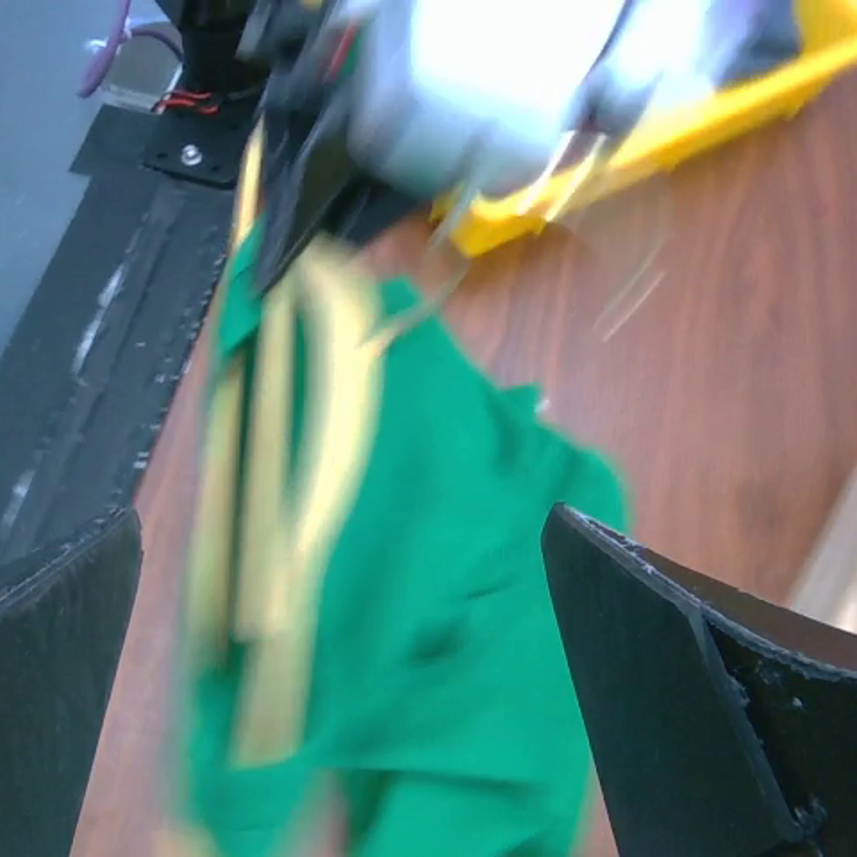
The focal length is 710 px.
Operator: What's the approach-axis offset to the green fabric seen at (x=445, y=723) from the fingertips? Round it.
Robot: 4 cm.
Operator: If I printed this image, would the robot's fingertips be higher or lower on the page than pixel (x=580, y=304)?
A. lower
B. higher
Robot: A
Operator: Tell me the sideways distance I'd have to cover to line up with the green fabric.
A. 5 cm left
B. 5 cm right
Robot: B
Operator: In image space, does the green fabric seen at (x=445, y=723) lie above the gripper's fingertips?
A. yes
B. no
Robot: B
